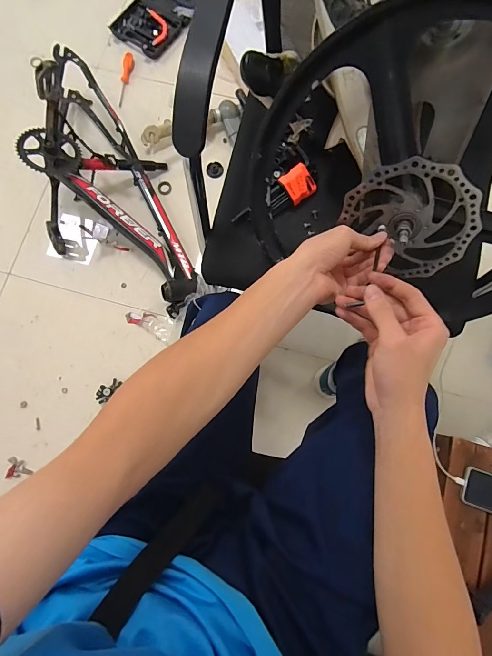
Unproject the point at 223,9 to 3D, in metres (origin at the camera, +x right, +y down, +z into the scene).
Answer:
(-0.028, -0.404, 0.431)

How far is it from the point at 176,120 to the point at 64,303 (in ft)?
2.651

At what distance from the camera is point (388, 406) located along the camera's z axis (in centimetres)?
30.7

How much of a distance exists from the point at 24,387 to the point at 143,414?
3.038 feet

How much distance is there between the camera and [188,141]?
46.1 cm

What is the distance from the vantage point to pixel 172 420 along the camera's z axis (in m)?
0.287

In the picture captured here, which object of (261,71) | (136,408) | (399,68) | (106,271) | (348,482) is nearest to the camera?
(136,408)

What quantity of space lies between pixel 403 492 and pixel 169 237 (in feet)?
3.022

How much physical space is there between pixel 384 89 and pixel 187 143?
0.248m

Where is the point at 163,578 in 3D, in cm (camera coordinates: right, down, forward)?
(-8.7, 26.5, 36.0)

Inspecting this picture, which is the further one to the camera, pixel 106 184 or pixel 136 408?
pixel 106 184

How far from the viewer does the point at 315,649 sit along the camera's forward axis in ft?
1.185

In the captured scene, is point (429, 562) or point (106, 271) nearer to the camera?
point (429, 562)

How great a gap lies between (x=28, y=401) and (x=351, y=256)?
996mm

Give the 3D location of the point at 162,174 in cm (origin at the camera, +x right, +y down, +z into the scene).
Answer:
(-27.5, -50.5, 112.2)

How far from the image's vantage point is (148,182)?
1.062 metres

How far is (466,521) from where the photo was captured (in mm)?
747

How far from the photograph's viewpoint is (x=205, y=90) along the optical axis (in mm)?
433

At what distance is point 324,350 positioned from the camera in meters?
1.010

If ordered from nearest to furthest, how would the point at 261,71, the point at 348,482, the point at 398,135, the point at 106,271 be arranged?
the point at 398,135 → the point at 348,482 → the point at 261,71 → the point at 106,271

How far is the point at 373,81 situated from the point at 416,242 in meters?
0.182

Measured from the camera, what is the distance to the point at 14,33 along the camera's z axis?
1.270 m
